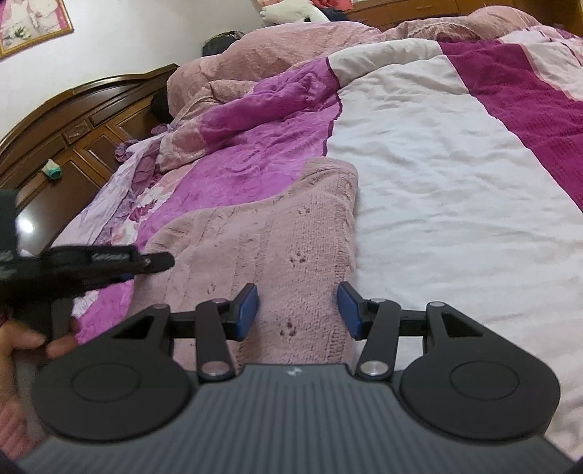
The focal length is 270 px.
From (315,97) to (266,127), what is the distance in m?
0.144

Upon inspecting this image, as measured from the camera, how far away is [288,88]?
24.46 inches

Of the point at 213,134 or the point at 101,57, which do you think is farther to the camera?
the point at 101,57

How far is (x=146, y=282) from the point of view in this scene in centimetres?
19.4

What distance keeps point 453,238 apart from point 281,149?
1.303 ft

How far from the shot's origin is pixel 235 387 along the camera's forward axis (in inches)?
1.96

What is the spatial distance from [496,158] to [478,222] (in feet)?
0.362

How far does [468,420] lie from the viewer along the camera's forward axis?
1.34 inches

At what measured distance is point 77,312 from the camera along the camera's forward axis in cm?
37.3

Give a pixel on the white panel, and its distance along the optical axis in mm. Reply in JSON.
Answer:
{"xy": [448, 189], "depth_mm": 245}

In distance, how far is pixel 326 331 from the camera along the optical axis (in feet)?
0.404

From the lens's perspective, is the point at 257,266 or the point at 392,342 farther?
the point at 257,266

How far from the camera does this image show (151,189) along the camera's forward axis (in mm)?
773

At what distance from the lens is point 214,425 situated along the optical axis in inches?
1.52

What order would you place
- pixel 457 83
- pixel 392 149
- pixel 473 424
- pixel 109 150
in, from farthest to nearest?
pixel 109 150 → pixel 457 83 → pixel 392 149 → pixel 473 424

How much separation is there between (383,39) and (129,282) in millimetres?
850

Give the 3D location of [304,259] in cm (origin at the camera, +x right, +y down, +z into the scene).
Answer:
(0.5, 2.1, 15.6)

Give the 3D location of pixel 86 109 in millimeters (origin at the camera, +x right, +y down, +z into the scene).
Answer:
(-1141, -625, 1050)
